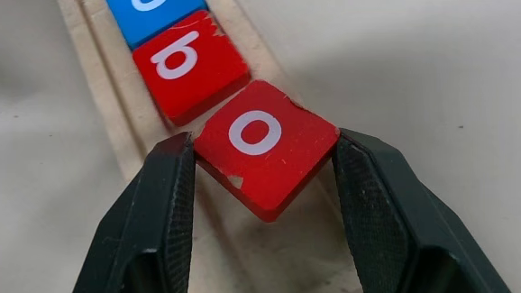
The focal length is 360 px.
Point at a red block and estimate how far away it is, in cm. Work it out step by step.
Position in the image: (191, 66)
Endpoints: (151, 92), (230, 42)
Span in the image = √((230 − 151)² + (92 − 42)²) = 93 px
Physical span ≈ 3.1 cm
Distance = focal length × physical span ÷ span in the image = 360 × 3.1 ÷ 93 = 12.0 cm
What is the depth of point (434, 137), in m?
0.111
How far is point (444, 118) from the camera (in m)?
0.113
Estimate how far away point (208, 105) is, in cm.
11.6
